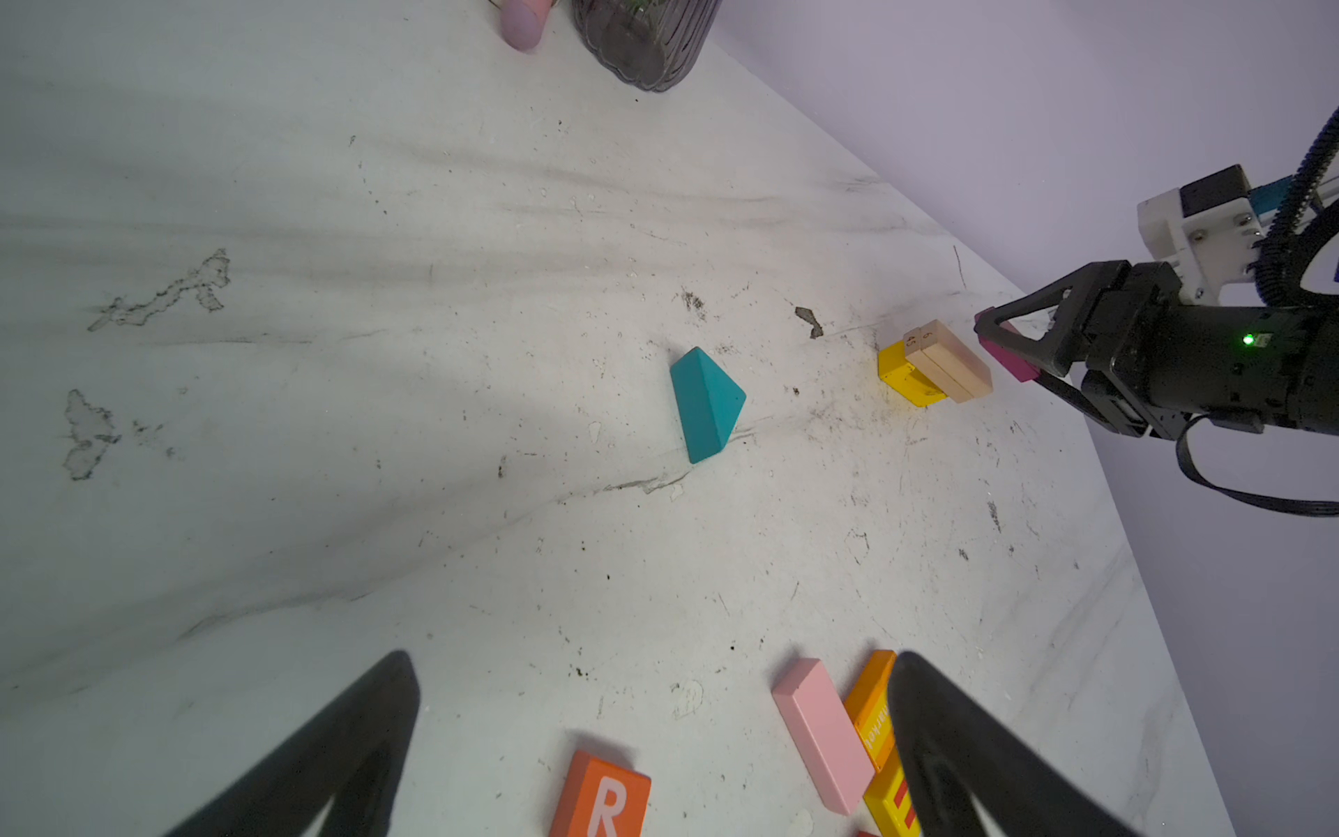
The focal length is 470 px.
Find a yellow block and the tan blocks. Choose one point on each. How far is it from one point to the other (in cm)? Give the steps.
Yellow block: pixel (905, 377), depth ≈ 40.8 cm
Tan blocks: pixel (949, 363), depth ≈ 38.1 cm
Difference across the image ≈ 2.3 cm
Depth difference = 40.8 - 38.1 = 2.7 cm
Distance = √(difference across the image² + depth difference²) = √(2.3² + 2.7²) = 3.5 cm
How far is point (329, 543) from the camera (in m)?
0.17
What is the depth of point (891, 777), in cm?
25.1
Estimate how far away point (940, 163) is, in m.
0.58
